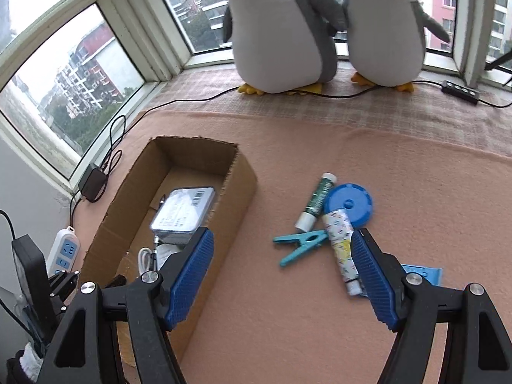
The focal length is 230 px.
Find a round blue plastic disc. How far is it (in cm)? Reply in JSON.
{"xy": [351, 201], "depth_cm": 22.9}
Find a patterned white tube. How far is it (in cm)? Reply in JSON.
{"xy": [342, 249], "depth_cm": 19.7}
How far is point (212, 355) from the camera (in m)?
0.177
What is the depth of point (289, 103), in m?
0.368
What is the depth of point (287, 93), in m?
0.384
